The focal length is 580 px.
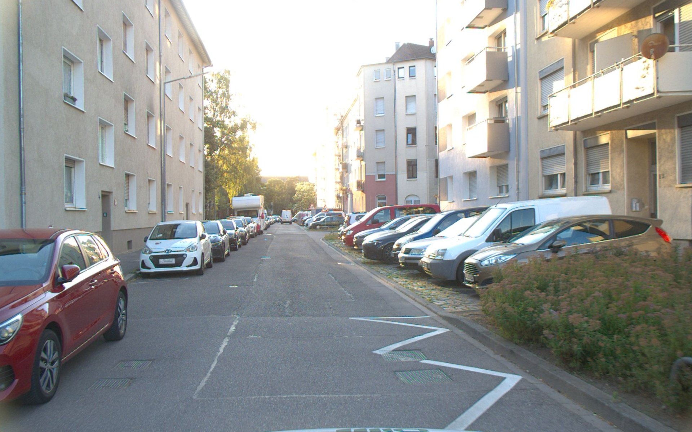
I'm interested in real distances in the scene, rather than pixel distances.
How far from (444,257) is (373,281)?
8.78ft

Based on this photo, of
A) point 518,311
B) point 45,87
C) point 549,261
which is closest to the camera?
point 518,311

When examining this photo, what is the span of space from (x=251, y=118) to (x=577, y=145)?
161ft

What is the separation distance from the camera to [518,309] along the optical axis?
6.81 meters

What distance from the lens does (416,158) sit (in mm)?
64045

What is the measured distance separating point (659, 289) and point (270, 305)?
651 centimetres

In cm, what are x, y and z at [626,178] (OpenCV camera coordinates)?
(767, -92, 1623)

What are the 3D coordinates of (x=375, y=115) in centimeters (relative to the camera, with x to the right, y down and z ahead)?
(275, -1056, 6605)

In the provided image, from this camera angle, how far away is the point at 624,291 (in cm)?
580

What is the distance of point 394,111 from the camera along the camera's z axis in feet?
213

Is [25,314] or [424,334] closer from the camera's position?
[25,314]

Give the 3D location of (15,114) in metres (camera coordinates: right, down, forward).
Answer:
(-8.11, -2.25, 14.06)

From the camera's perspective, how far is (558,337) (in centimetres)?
587

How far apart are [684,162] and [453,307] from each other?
788 centimetres

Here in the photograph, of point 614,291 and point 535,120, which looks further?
point 535,120

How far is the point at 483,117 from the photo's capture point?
2721 centimetres

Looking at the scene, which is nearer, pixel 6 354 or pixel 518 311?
pixel 6 354

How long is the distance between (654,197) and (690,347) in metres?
12.9

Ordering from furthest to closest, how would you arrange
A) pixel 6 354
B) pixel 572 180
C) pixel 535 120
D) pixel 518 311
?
1. pixel 535 120
2. pixel 572 180
3. pixel 518 311
4. pixel 6 354

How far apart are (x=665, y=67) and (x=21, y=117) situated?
1523 centimetres

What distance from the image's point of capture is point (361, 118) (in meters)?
70.0

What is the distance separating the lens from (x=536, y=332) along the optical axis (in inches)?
270

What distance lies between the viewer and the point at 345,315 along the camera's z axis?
9641 millimetres
